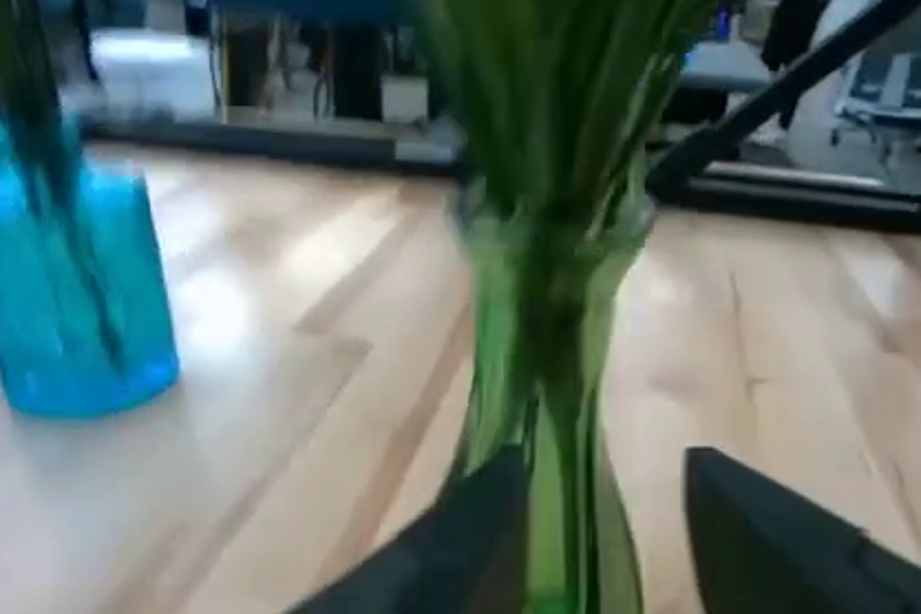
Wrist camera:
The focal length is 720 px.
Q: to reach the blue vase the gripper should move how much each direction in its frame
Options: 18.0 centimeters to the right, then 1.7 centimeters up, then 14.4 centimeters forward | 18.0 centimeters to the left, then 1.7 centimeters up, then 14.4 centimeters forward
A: 18.0 centimeters to the left, then 1.7 centimeters up, then 14.4 centimeters forward
